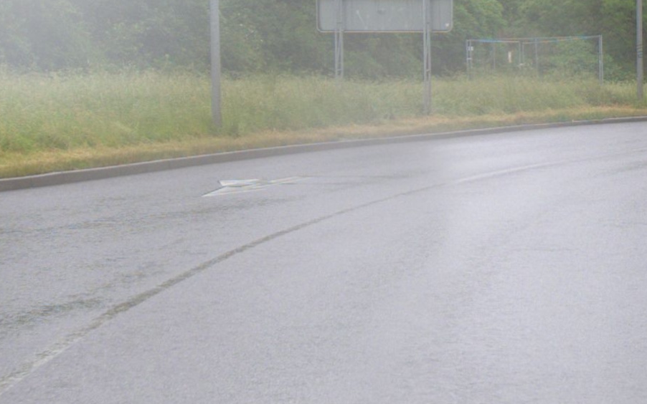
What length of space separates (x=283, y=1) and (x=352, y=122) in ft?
101

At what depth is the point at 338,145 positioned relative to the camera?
39.6m

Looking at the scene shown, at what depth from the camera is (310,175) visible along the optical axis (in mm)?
31830

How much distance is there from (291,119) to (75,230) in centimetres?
2032

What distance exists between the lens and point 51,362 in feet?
40.8

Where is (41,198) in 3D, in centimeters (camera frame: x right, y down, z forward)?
(-296, -4, 2575)

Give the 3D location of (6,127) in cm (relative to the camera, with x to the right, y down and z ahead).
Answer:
(-395, -92, 3058)

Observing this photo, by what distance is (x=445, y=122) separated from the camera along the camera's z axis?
46967mm

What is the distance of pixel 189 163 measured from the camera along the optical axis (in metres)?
32.5

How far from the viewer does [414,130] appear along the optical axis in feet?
146

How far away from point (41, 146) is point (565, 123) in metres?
25.2

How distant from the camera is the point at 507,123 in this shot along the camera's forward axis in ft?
166

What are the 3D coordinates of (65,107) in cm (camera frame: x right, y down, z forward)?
(-392, -142, 3724)

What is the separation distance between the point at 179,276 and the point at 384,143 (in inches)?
991

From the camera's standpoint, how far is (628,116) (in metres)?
59.5

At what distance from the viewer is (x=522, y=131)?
50.7 metres
